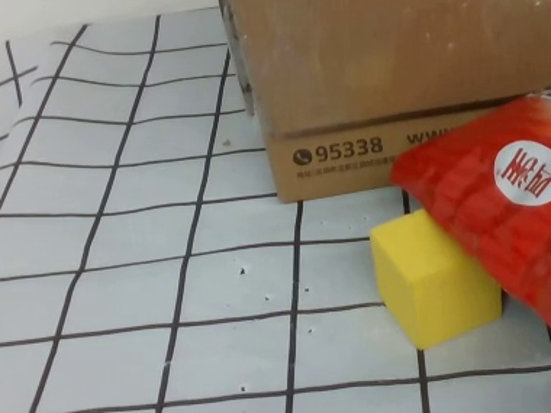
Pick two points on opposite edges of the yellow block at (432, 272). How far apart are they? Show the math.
Physical size ≈ 5.0 cm
Edges: (407, 214), (459, 335)
Size in pixels = sqrt((459 - 407)^2 + (335 - 214)^2) = 132 px
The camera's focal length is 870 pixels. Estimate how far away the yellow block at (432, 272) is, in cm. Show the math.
Depth = focal length * physical size / size in pixels = 870 * 5.0 / 132 = 33.0 cm
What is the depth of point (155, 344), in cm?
35.8
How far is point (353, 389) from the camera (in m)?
0.324
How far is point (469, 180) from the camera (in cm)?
30.1
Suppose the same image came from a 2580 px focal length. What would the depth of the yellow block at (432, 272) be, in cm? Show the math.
Depth = focal length * physical size / size in pixels = 2580 * 5.0 / 132 = 97.7 cm
